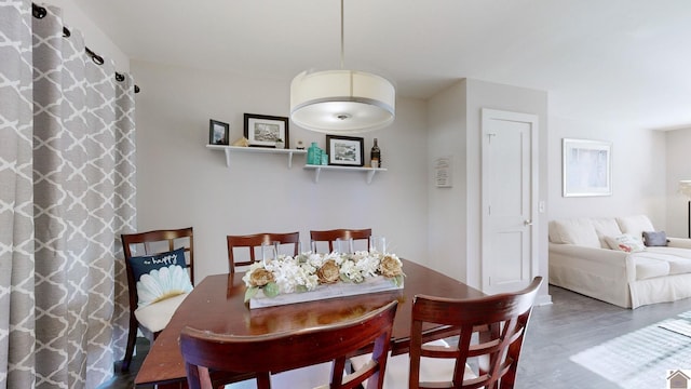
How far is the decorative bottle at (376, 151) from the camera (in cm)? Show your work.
Edges: (375, 138), (375, 168)
Real span ≈ 32.8 cm
Span in the image = 168 − 138 = 30 px
Focal length ≈ 290 px
Depth = focal length × real span / span in the image = 290 × 32.8 / 30 = 317.1 cm
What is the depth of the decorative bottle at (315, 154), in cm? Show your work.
Edges: (314, 142), (314, 165)
Real span ≈ 23.1 cm
Span in the image = 165 − 142 = 23 px
Depth = focal length × real span / span in the image = 290 × 23.1 / 23 = 291.3 cm
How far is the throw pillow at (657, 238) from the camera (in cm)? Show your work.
Edges: (643, 240), (668, 240)
Real span ≈ 37.7 cm
Span in the image = 668 − 643 = 25 px
Depth = focal length × real span / span in the image = 290 × 37.7 / 25 = 437.3 cm
